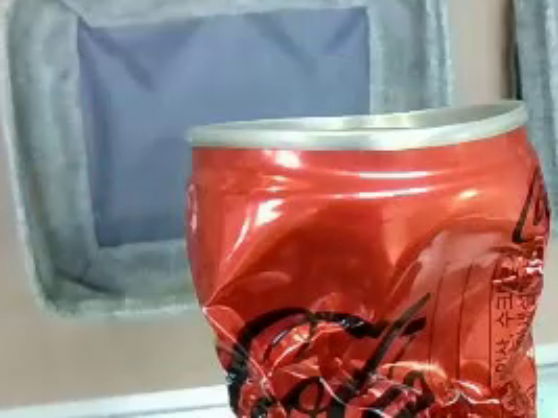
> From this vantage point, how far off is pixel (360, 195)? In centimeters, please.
9.1 cm
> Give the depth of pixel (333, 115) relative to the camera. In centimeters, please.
55.0 cm
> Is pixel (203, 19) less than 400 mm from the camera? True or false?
false
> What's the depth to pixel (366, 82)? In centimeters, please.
54.8 cm
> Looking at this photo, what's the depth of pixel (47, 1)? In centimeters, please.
48.2 cm
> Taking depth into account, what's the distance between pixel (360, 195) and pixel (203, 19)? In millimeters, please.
462 mm
